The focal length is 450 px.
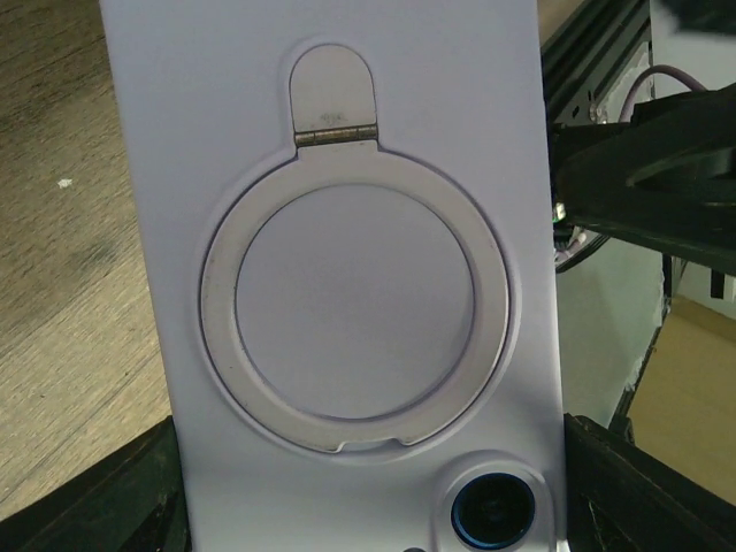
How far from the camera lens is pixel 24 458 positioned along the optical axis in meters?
0.163

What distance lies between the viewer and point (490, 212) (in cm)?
8.0

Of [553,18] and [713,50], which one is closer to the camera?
[553,18]

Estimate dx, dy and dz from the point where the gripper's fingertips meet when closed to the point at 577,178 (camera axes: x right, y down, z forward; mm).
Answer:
(46, -58, 7)

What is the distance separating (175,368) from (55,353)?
0.383 feet

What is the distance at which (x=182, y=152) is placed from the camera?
7.7cm

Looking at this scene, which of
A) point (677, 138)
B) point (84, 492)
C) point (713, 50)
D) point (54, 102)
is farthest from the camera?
point (713, 50)

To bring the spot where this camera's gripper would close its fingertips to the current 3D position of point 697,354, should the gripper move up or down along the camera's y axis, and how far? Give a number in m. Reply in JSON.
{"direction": "down", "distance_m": 0.455}

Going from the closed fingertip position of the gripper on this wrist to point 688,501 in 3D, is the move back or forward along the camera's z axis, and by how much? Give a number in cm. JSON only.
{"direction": "back", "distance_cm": 3.3}

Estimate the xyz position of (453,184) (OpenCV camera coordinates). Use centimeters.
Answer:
(1.4, -1.7, 8.0)

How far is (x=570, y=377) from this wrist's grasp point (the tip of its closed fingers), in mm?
509

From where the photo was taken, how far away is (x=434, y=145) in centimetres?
7.9

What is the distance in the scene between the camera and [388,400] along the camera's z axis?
0.082 m

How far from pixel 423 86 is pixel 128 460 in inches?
3.19

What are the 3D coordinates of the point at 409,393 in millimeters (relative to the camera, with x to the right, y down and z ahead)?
(7, 21, 83)

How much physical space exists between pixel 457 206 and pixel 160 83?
5.5 cm

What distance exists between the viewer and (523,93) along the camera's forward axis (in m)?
0.080

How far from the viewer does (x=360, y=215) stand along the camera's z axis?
0.079 metres

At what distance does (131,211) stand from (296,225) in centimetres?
12.8

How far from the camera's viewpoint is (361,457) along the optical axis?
0.082 metres

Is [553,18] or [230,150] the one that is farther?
[553,18]

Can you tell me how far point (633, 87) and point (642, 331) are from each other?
1.376 ft

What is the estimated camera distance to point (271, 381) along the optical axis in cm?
8.1

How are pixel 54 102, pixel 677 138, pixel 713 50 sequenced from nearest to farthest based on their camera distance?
pixel 677 138 → pixel 54 102 → pixel 713 50

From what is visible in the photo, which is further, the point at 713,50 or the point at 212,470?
the point at 713,50

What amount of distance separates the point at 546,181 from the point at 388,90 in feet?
0.107

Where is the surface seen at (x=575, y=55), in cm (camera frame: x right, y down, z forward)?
(19.3, -21.3, 42.3)
